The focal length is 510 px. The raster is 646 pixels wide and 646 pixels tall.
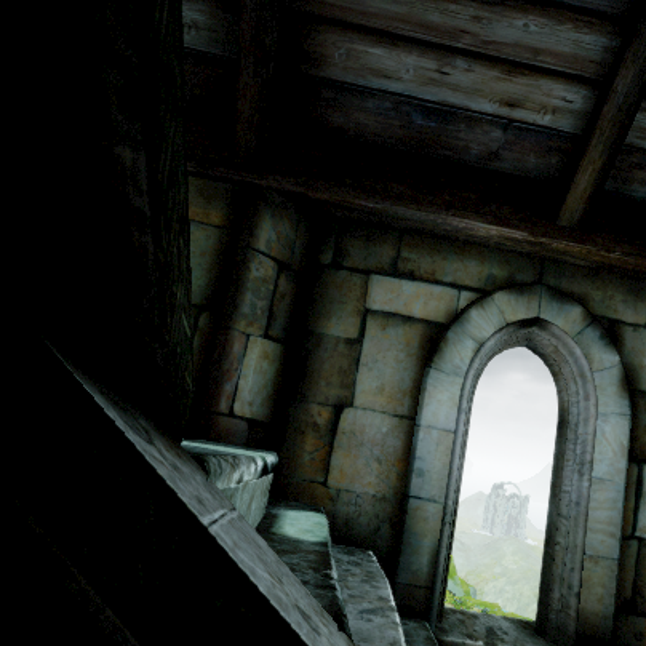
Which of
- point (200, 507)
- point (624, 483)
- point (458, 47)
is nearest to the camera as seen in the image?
point (200, 507)

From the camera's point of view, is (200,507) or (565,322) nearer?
(200,507)

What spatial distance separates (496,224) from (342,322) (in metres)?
1.08

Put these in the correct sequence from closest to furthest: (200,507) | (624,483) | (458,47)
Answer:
(200,507), (458,47), (624,483)

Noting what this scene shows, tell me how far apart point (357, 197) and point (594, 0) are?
1495 mm

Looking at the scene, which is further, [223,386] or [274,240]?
[274,240]

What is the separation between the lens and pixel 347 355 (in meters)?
3.11

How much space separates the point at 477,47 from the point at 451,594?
46917 millimetres

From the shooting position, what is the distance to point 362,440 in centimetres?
300

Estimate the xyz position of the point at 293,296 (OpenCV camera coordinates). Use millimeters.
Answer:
(-171, -150, 3140)

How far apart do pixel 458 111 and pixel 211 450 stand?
2.32m

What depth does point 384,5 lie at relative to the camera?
2.66 m

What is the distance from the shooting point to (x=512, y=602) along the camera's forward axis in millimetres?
64927

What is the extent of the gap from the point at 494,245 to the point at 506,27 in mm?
1131

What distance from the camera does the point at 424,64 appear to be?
2.78 m

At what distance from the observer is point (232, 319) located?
112 inches

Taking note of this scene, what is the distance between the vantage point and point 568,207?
289 cm

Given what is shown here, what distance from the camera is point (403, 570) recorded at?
2.81 metres

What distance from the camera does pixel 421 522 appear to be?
287 centimetres

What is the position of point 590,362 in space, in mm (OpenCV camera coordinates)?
(1692, 251, 3082)

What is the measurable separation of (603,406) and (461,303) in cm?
110

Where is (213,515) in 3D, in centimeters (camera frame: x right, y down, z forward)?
(-19, 34, 91)
